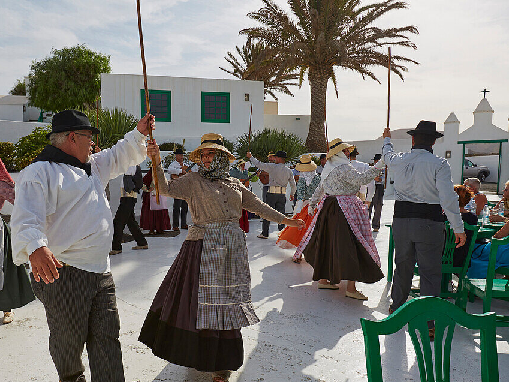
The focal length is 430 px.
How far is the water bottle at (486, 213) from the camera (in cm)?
531.6
